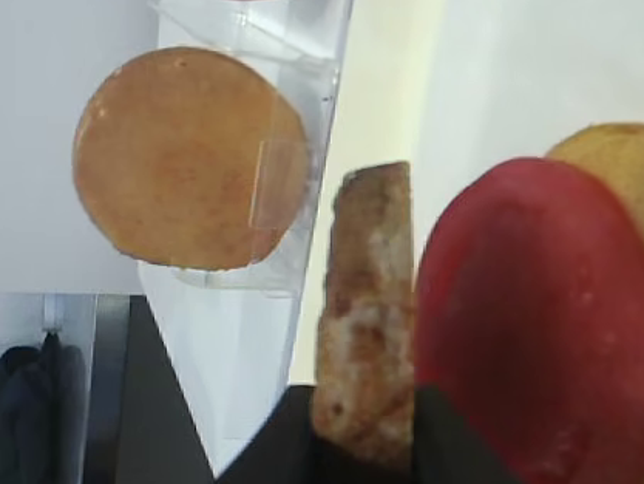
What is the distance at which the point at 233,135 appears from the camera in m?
0.321

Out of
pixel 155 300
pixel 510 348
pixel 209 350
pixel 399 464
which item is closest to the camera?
pixel 399 464

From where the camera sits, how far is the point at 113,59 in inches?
30.44

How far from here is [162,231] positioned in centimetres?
32.5

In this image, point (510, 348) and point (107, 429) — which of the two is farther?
point (107, 429)

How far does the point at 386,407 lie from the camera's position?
0.313 ft

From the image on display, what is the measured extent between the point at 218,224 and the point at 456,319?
0.171 metres

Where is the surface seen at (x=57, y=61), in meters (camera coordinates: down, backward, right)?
(-0.174, -0.760, -0.254)

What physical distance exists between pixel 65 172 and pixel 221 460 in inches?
16.95

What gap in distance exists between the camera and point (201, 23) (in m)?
0.573

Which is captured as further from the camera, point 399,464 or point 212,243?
point 212,243

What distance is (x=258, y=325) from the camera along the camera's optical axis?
0.408 m

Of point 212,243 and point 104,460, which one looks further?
point 104,460

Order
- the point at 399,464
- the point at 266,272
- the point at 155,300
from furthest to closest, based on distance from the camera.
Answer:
the point at 155,300 > the point at 266,272 > the point at 399,464

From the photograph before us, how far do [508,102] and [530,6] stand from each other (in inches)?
0.97

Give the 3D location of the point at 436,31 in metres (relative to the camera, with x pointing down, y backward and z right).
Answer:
(-0.067, -0.241, 0.036)

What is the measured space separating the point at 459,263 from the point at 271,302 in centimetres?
21.6

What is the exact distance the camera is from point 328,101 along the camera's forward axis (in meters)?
0.318

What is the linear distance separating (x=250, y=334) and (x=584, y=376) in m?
0.299

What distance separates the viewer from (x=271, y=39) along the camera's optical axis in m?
0.412

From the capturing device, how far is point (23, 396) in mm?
1322

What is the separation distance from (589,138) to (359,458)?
91 mm

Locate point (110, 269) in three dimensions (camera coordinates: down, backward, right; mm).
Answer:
(31, -843, -231)
